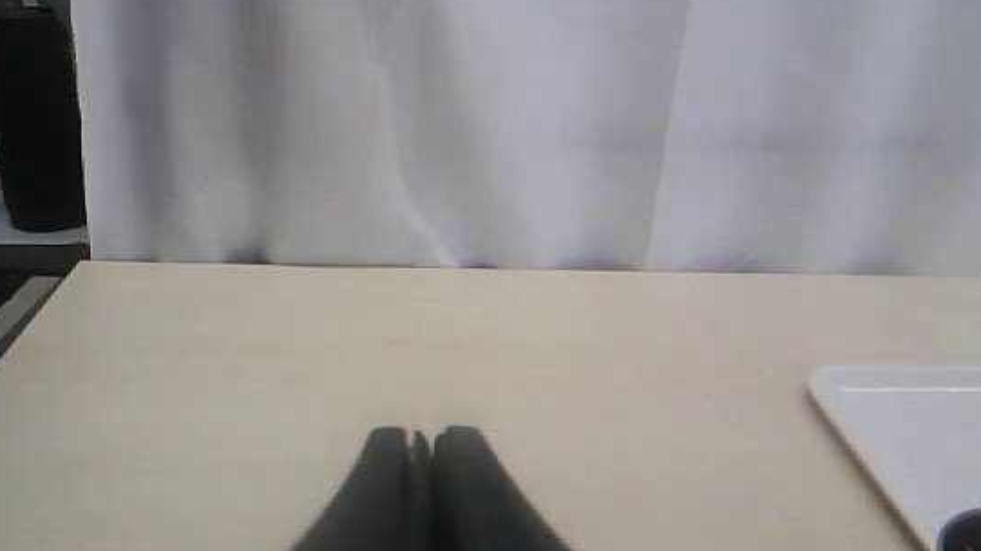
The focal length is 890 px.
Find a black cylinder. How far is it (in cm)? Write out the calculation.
Pixel: (24, 49)
Opposite edges: (16, 9), (55, 228)
Size in the image = √((55 - 16)² + (228 - 9)²) = 222 px
Physical size ≈ 19.4 cm
Depth = focal length × physical size / size in the image = 890 × 19.4 / 222 = 77.8 cm
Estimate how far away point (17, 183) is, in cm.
81.7
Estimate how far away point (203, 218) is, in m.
0.665
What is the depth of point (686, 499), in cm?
46.4
